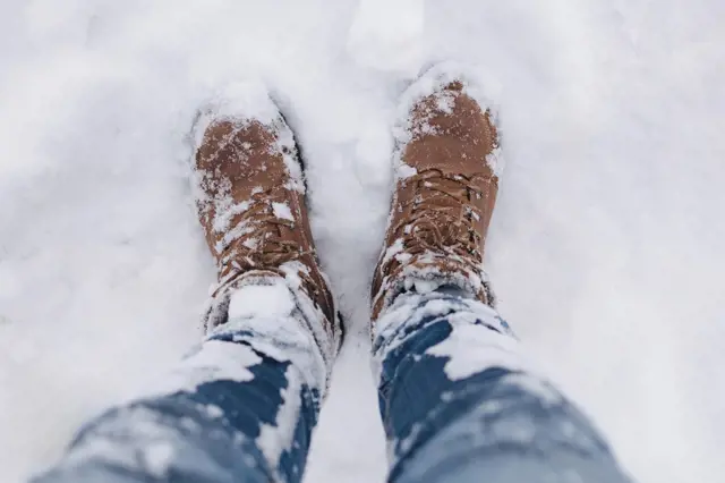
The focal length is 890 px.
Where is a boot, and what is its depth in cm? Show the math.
Location: (258, 210)
Endpoints: (224, 103), (324, 350)
Apparent size = sqrt((324 - 224)^2 + (350 - 103)^2) = 266 px
Real size ≈ 27.0 cm
Depth = focal length * real size / apparent size = 890 * 27.0 / 266 = 90.3 cm
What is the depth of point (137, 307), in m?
0.909
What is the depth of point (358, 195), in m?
0.903
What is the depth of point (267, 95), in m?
0.908
